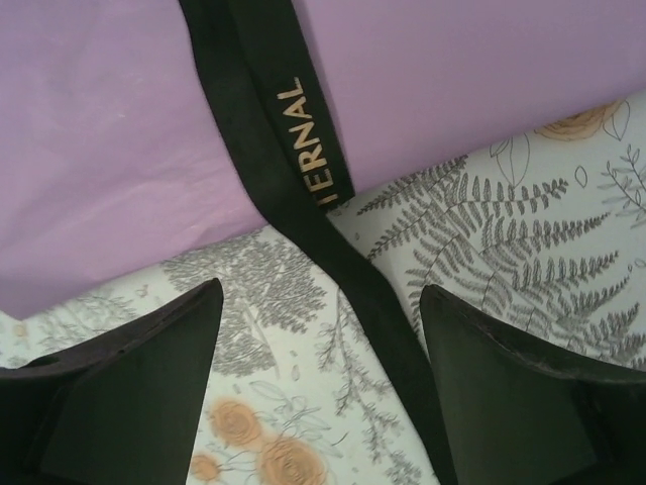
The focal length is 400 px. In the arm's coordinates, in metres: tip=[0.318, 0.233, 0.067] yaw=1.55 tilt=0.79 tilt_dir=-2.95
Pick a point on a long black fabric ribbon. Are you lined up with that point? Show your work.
Long black fabric ribbon: at (273, 184)
Going straight down, the gripper lands at: (342, 269)
Offset right in the picture ~ -0.024 m
Offset up in the picture ~ 0.041 m
Picture right, in the arm's axes = (cos(yaw), sin(yaw)) = (cos(1.55), sin(1.55)) = (0.021, 1.000)
Picture up, in the arm's axes = (-sin(yaw), cos(yaw)) = (-1.000, 0.021)
Move = offset right * picture right + offset up * picture up = -0.024 * (0.021, 1.000) + 0.041 * (-1.000, 0.021) = (-0.042, -0.023) m
Target = tip + move = (0.318, 0.233) + (-0.042, -0.023) = (0.276, 0.210) m
Length of the move = sqrt((-0.042)**2 + (-0.023)**2) = 0.048 m
Lined up (within 0.02 m)? 0.048 >= 0.02, so no
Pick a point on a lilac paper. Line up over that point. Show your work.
Lilac paper: at (119, 181)
Going straight down, the gripper lands at: (342, 269)
Offset right in the picture ~ -0.097 m
Offset up in the picture ~ 0.042 m
Picture right, in the arm's axes = (cos(yaw), sin(yaw)) = (cos(1.55), sin(1.55)) = (0.021, 1.000)
Picture up, in the arm's axes = (-sin(yaw), cos(yaw)) = (-1.000, 0.021)
Move = offset right * picture right + offset up * picture up = -0.097 * (0.021, 1.000) + 0.042 * (-1.000, 0.021) = (-0.044, -0.096) m
Target = tip + move = (0.318, 0.233) + (-0.044, -0.096) = (0.274, 0.137) m
Length of the move = sqrt((-0.044)**2 + (-0.096)**2) = 0.106 m
Lined up already (within 0.02 m)? 0.106 >= 0.02, so no
